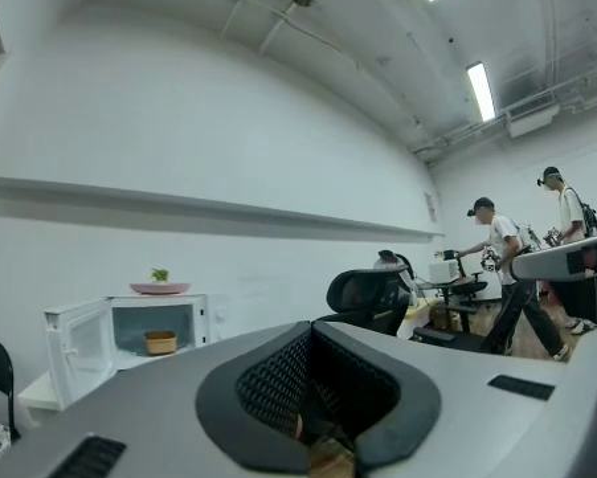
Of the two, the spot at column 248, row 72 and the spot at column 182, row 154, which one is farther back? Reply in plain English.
the spot at column 248, row 72
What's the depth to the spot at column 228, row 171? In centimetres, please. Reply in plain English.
Maybe 111.6 centimeters.
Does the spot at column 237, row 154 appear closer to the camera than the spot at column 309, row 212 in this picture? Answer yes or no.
yes
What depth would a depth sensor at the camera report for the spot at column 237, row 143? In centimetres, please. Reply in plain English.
Maybe 118.2 centimeters.
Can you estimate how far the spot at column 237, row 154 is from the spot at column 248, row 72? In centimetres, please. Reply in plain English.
Best guess: 88.1 centimeters.
